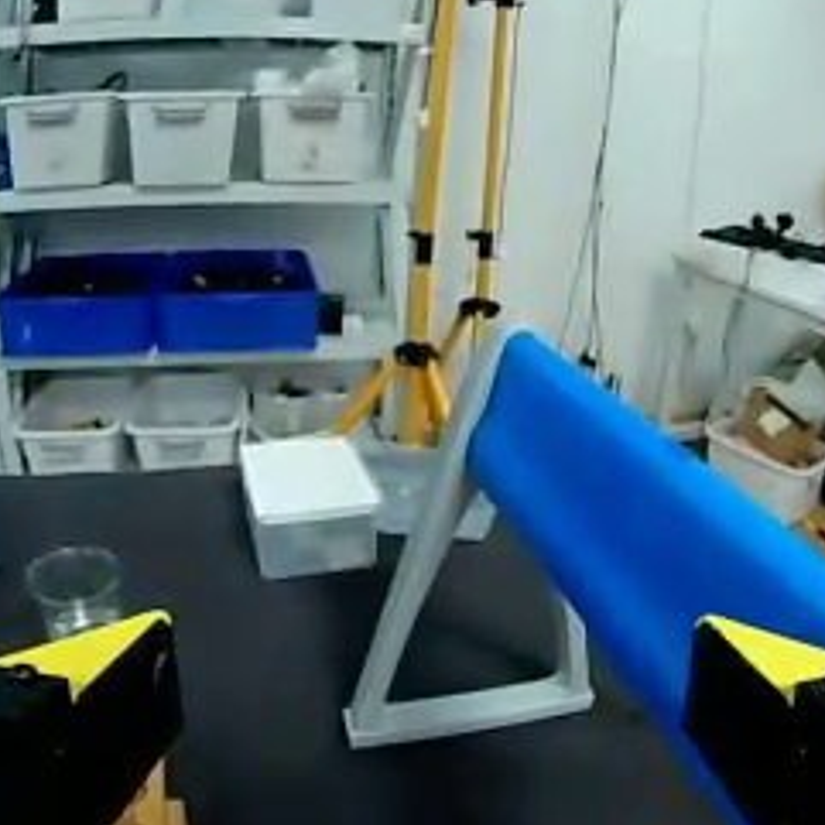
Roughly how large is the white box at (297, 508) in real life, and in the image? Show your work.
Physical span ~ 10.6 cm
Endpoints: (251, 515), (379, 497)
Apparent span = sqrt((379 - 251)**2 + (515 - 497)**2) = 129 px
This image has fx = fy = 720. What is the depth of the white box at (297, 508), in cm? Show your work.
Depth = focal length * physical span / apparent span = 720 * 10.6 / 129 = 59.2 cm
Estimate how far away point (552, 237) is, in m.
2.58
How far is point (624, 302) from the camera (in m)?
2.77
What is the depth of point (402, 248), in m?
2.33
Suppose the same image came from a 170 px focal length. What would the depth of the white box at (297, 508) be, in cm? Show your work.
Depth = focal length * physical span / apparent span = 170 * 10.6 / 129 = 14.0 cm
